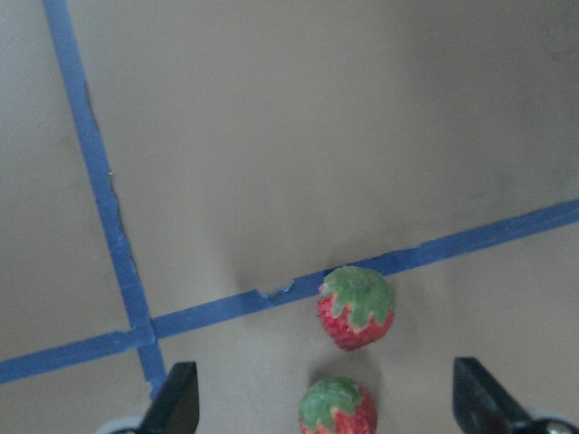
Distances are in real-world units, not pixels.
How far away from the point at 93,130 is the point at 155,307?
8.4 centimetres

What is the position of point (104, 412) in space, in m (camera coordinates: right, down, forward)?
(-0.084, 0.088, 0.190)

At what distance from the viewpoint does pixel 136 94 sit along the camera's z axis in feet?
0.609

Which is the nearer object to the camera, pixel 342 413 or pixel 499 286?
pixel 342 413

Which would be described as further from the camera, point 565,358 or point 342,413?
point 565,358

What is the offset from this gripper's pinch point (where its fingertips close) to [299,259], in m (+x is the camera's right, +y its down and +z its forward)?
(-0.008, -0.040, 0.028)

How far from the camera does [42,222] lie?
187 mm

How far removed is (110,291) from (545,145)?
20.5 cm

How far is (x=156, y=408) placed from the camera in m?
0.115

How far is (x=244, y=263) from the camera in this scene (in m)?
0.188

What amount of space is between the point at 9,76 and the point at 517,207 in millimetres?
233

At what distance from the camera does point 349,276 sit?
0.555 ft

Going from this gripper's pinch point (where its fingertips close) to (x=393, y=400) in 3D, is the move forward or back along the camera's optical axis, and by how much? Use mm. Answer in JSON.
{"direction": "forward", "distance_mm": 30}

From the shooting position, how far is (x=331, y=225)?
0.615ft

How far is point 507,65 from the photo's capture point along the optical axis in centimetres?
18.5

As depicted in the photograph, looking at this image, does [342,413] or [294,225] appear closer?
[342,413]

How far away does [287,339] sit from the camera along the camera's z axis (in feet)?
0.621

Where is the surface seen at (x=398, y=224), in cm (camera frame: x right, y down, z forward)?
(4.8, 0.3, 18.7)

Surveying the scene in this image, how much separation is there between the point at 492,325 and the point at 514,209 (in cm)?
5.3

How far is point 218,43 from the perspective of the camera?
0.185m

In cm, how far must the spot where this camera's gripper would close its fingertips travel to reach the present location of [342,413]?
2.0

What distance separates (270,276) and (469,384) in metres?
0.090

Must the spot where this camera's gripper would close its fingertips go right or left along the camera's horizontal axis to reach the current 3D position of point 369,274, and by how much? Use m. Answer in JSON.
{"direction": "right", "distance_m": 0.020}

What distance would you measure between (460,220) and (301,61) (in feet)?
0.327

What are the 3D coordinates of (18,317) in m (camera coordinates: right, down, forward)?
(-0.123, 0.045, 0.188)
